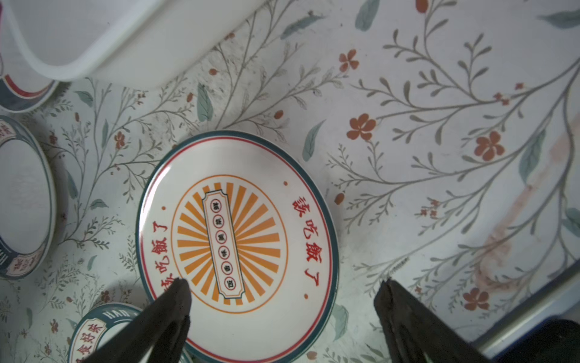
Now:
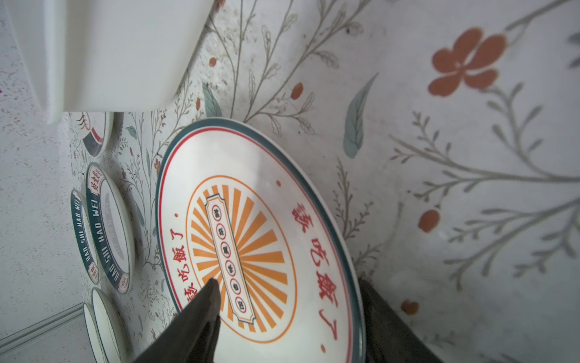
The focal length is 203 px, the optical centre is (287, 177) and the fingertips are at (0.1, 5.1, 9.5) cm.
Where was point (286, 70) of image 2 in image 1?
[273, 99]
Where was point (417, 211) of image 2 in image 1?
[335, 193]
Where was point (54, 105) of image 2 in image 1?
[87, 66]
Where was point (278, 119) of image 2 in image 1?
[262, 127]
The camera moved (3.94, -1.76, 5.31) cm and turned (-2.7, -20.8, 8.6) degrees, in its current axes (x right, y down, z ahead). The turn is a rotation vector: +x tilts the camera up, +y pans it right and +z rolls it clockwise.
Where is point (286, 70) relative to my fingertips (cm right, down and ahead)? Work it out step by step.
Match in image 1: (273, 99)
Lens distortion: small
Without the rotation = (273, 99) rotated by (2.7, 20.8, -8.6) degrees = (335, 82)
Disparity in x = 335 − 286 = 49 px
Pixels from centre = 335 − 287 = 48 px
Depth = (focal length × move right − pixels from centre × move ahead) / disparity = (203 × 3.94 − 48 × 5.31) / 49 = (799.82 − 254.88) / 49 = 544.94 / 49 = 11.1 cm
Right of the camera ≈ 0.0 cm
Down from the camera ≈ -5.5 cm
From the fingertips = (right, down, depth) − fingertips = (0.0, -5.5, 11.1) − (0.1, 5.1, 9.5) = (-0.1, -10.6, 1.6) cm
Would the fingertips close on that exact spot? no
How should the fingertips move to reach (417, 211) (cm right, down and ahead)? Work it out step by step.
Match in image 1: (335, 193)
Lens distortion: small
Without the rotation = (335, 193) rotated by (2.7, 20.8, -8.6) degrees = (426, 170)
Disparity in y = 170 − 211 = -41 px
Pixels from centre = 170 − 177 = -7 px
Depth = (focal length × move down − pixels from centre × move ahead) / disparity = (203 × (-1.76) − (-7) × 5.31) / (-41) = (-357.28 − (-37.17)) / (-41) = -320.11 / (-41) = 7.8 cm
Right of the camera = (x − centre x) × depth / focal length = (417 − 287) × 7.8 / 203 = 5.0 cm
Down from the camera = (y − centre y) × depth / focal length = (211 − 177) × 7.8 / 203 = 1.3 cm
From the fingertips = (right, down, depth) − fingertips = (5.0, 1.3, 7.8) − (0.1, 5.1, 9.5) = (4.9, -3.8, -1.7) cm
Would the fingertips close on that exact spot? no
